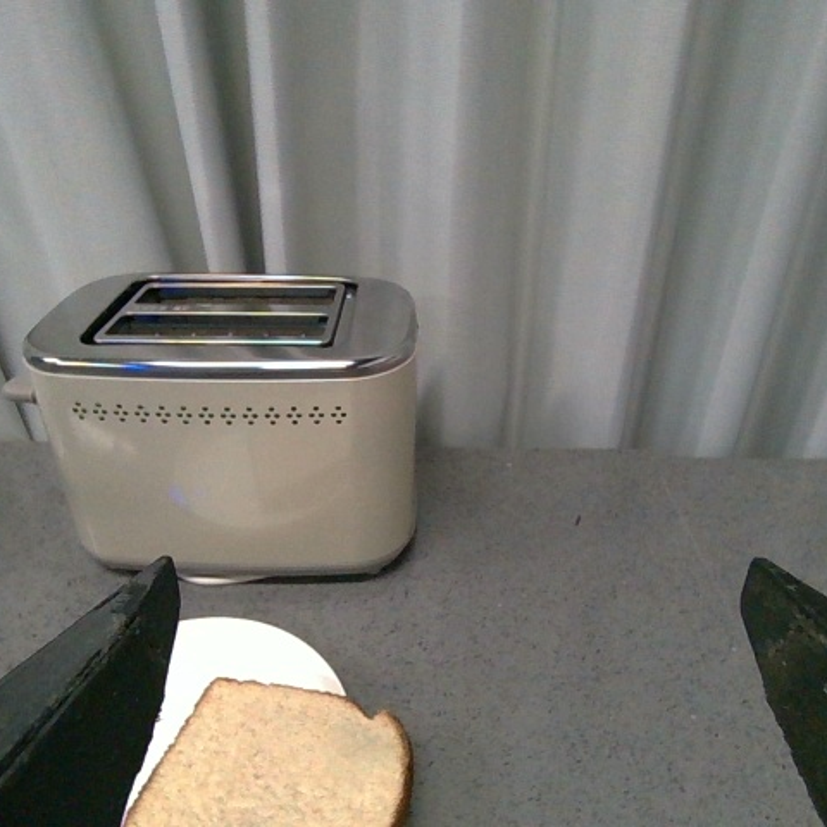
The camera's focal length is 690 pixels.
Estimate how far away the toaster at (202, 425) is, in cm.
44.3
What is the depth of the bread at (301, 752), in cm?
38.0
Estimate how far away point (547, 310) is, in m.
0.628
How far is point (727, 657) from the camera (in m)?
0.437
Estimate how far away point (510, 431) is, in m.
0.694
